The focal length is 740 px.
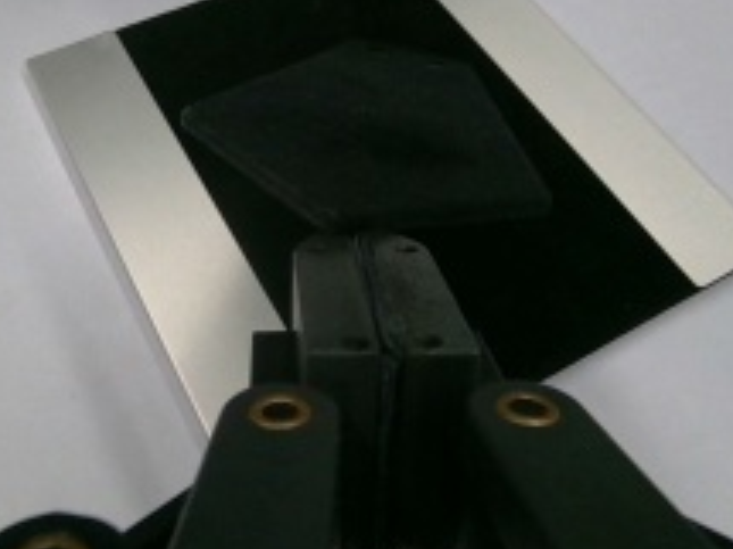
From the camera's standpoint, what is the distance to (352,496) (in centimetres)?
7.9

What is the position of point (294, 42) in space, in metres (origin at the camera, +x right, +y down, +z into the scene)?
(-0.023, -0.074, 0.232)

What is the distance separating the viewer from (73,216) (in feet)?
0.650

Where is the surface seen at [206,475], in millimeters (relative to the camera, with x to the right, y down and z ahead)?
(-13, 17, 61)

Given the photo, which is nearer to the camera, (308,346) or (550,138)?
(308,346)

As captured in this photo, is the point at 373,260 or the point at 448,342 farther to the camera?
the point at 373,260

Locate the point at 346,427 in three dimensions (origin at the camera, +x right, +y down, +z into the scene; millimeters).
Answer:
(-2, 16, 78)

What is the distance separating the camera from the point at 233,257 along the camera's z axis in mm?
196

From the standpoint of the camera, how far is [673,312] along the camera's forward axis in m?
0.206

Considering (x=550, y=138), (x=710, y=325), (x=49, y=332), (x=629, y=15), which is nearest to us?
(x=49, y=332)

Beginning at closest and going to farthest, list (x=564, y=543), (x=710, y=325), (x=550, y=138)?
(x=564, y=543)
(x=710, y=325)
(x=550, y=138)

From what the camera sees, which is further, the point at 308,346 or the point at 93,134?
the point at 93,134

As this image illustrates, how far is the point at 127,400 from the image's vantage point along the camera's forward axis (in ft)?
0.580

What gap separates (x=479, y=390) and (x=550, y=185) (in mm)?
150

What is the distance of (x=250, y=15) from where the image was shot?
0.772 feet

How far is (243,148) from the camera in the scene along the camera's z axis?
206 millimetres

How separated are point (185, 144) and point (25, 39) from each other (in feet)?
0.236

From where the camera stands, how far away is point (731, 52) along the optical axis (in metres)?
0.256

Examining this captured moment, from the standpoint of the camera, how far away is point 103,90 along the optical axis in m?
0.216

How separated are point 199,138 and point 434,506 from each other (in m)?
0.153

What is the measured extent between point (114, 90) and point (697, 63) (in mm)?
189

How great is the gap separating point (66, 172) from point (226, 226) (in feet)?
0.166

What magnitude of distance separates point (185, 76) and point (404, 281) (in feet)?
0.501
